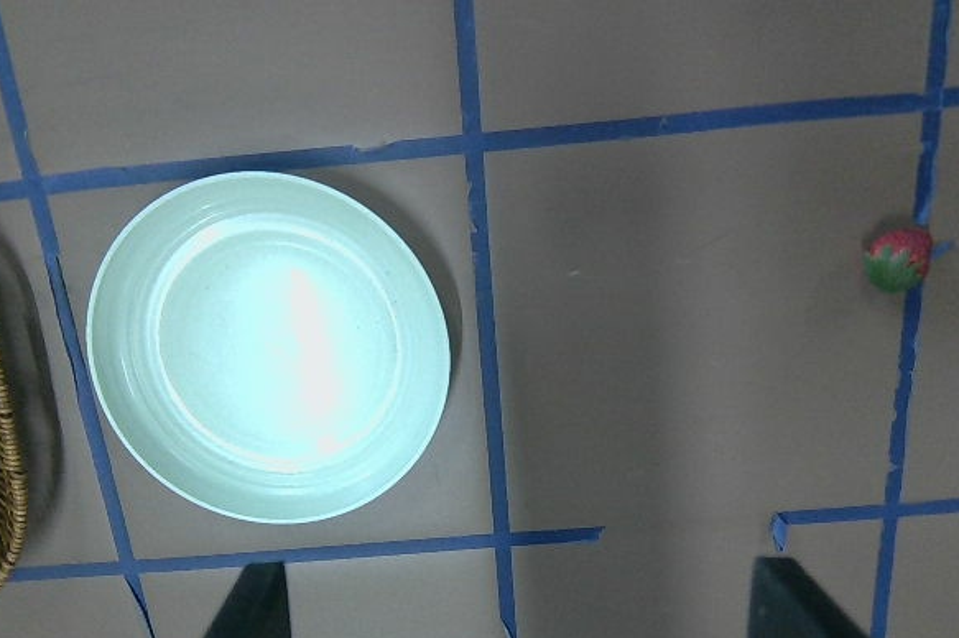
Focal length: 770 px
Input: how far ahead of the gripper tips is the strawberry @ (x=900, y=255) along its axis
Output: Roughly 0.260 m ahead of the tips.
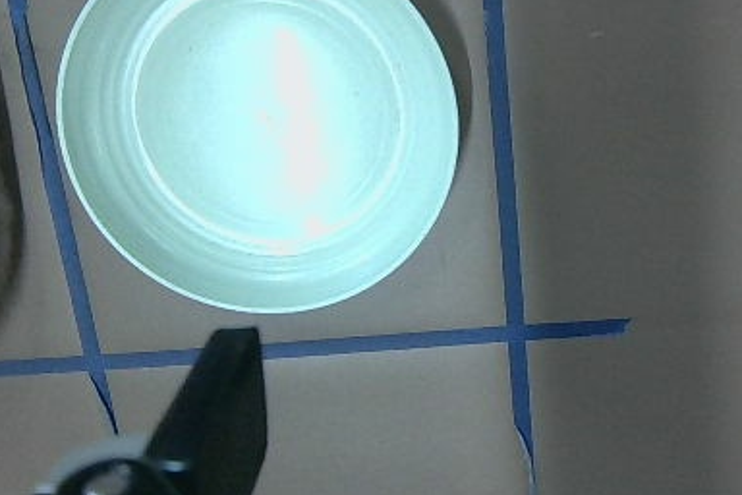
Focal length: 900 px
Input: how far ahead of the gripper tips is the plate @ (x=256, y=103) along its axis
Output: Roughly 0.301 m ahead of the tips.
